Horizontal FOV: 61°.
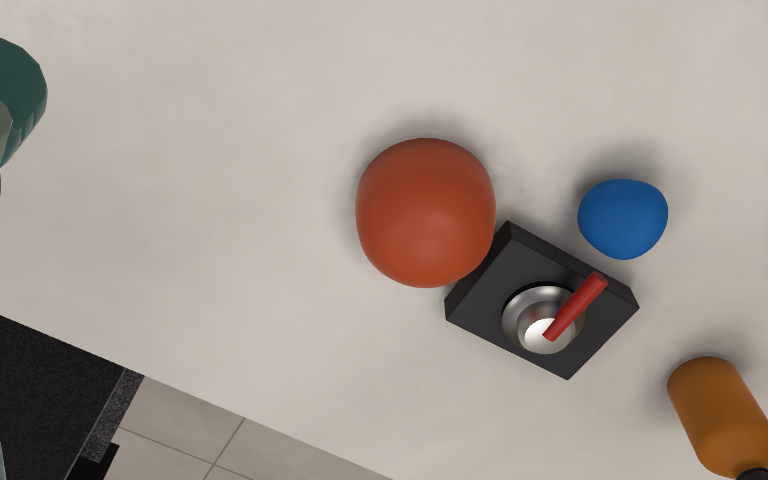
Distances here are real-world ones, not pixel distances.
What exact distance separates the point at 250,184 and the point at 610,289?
13.82 inches

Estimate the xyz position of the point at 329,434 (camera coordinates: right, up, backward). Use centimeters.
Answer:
(-6.4, -23.0, -77.2)

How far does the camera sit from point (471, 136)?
22.59 inches

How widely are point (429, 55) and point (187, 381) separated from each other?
451mm

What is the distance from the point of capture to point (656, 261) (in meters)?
0.633

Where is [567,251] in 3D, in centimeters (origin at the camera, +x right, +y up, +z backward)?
(17.7, -1.1, -63.1)

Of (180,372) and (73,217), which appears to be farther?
(180,372)

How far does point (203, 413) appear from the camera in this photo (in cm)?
183.2

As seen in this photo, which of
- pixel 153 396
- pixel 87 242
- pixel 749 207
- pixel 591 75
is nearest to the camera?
pixel 591 75

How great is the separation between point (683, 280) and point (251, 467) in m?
1.600

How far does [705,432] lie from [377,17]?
0.488m

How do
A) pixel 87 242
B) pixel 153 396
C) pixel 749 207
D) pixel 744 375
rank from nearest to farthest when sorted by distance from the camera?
1. pixel 749 207
2. pixel 87 242
3. pixel 744 375
4. pixel 153 396

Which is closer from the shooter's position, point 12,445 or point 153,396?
point 12,445

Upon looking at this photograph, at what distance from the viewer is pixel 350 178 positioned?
599 mm

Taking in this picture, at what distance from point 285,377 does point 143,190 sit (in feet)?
0.846

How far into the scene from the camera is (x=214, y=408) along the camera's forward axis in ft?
5.971

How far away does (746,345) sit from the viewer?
68.2 centimetres

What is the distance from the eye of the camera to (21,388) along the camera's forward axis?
835 mm

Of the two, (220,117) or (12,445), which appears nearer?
(220,117)

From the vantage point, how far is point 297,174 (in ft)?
1.965

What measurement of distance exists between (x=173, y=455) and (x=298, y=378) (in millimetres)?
1393

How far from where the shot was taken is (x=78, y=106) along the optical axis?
573mm

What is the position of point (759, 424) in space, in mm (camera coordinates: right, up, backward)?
(349, -172, -608)
